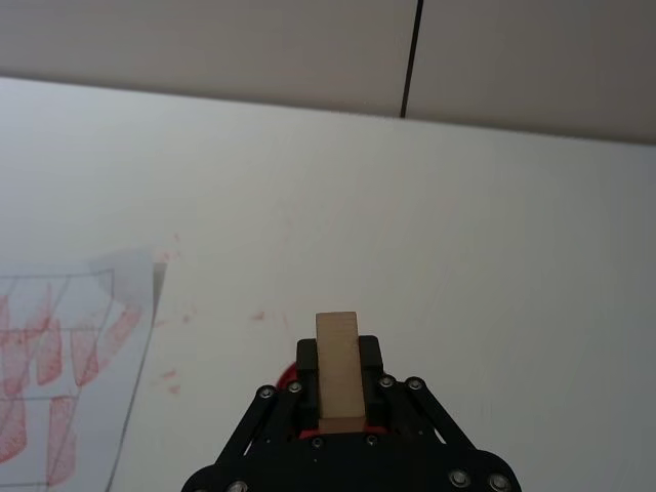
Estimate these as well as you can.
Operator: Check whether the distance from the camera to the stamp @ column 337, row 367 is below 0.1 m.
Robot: No
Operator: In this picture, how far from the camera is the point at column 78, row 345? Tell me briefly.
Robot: 0.231 m or so.
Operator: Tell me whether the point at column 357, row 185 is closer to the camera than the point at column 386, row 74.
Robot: Yes
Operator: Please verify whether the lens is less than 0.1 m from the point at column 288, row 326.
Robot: No
